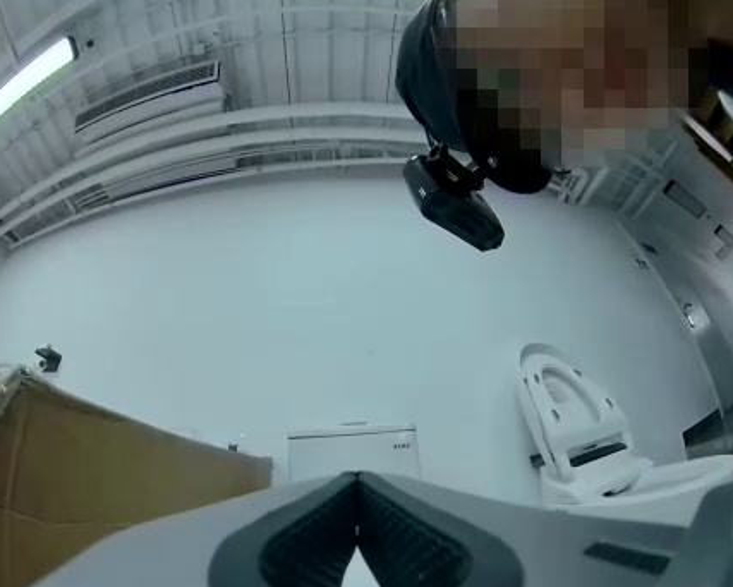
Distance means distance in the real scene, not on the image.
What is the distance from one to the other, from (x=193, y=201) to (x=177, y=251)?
0.559 meters

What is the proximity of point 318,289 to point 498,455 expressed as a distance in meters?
1.018

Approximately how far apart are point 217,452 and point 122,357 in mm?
950

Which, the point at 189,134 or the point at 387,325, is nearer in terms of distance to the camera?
the point at 387,325

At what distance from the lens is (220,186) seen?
5.822 ft

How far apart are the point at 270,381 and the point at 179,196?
172.5 centimetres

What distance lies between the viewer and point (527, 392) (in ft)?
2.676

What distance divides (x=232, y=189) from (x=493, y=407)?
2072 mm

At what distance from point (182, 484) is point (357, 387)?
690 millimetres

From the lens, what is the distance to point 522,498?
2.228ft

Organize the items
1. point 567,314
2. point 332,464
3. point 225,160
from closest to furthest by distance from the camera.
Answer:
1. point 332,464
2. point 567,314
3. point 225,160

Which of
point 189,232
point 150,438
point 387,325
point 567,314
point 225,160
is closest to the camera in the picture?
point 150,438

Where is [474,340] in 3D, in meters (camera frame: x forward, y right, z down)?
(1.085, 0.475, 0.195)

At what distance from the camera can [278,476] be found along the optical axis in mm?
674

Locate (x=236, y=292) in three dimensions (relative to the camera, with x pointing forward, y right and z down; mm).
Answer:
(1142, -608, -19)

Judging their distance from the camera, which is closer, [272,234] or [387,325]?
[387,325]

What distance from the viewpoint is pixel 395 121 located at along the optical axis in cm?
168.1

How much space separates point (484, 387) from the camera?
3.116 feet

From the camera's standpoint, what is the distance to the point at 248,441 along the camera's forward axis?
0.737m

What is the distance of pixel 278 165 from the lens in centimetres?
172.7

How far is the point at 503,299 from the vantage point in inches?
49.68

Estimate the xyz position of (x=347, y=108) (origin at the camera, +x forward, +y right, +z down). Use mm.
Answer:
(1542, -104, -1186)

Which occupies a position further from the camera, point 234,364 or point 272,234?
point 272,234
